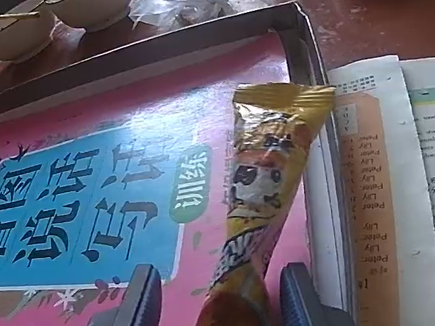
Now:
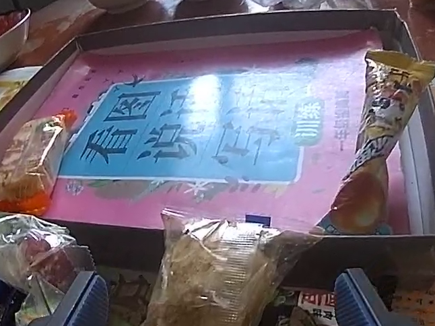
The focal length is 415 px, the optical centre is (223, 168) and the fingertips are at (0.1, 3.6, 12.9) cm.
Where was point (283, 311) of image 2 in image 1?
out of view
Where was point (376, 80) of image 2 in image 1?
[243, 136]
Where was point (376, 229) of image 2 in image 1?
out of view
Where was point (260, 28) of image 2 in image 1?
[141, 61]
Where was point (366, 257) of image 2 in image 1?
out of view
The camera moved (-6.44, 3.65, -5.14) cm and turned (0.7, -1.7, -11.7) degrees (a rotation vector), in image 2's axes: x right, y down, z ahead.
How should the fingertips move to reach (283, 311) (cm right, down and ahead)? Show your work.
Same point in image 1: out of view, so can't triangulate
Estimated depth ≈ 14.6 cm
Right of the camera ≈ 2.2 cm
Down from the camera ≈ 5.3 cm
Offset = (right, down, depth) − fingertips = (2.2, 5.3, 14.6) − (0.1, 3.6, 12.9) = (2.1, 1.7, 1.7) cm
Between the fingers? no
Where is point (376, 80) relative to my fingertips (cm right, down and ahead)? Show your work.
Same point in image 1: (243, 136)
Lens distortion: too large to triangulate
Estimated depth ≈ 19.4 cm
Right of the camera ≈ 7.6 cm
Down from the camera ≈ -4.4 cm
Offset = (right, down, depth) − fingertips = (7.6, -4.4, 19.4) − (0.1, 3.6, 12.9) = (7.5, -8.0, 6.5) cm
Between the fingers? no
